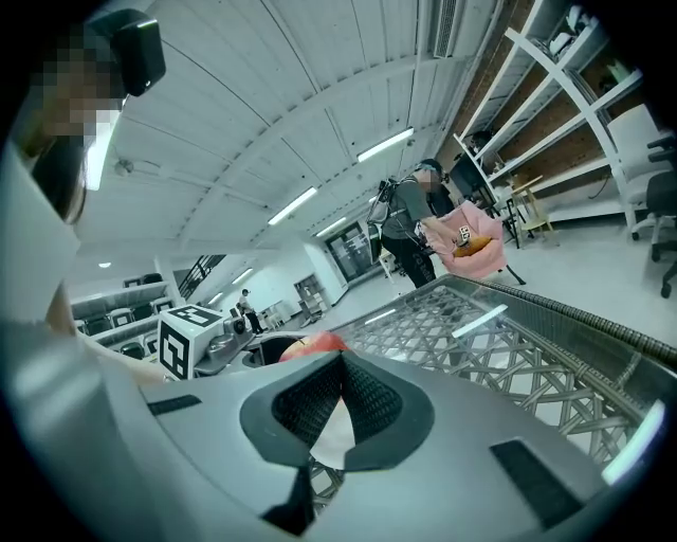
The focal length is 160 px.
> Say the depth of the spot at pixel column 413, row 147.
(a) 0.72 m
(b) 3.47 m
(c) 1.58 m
(b)
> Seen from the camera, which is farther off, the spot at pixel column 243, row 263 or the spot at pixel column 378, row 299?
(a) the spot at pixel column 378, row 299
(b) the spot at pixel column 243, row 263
(b)
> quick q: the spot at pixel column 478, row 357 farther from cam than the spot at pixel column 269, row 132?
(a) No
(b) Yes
(a)
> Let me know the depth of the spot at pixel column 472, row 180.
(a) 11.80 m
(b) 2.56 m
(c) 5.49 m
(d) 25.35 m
(b)
